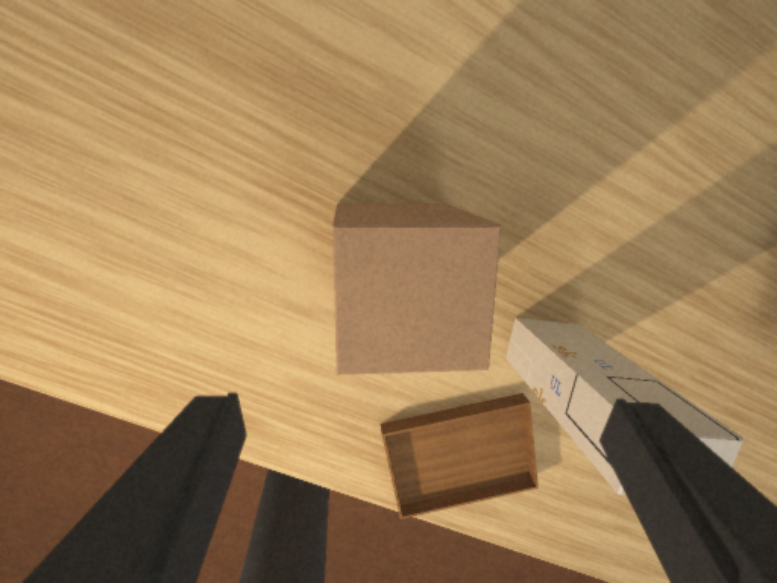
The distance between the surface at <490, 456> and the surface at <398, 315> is 0.180 meters.
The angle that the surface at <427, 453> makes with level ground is 0 degrees.
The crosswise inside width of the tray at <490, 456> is 0.065 meters.
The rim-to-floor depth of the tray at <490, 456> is 0.010 meters.
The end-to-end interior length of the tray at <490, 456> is 0.094 meters.
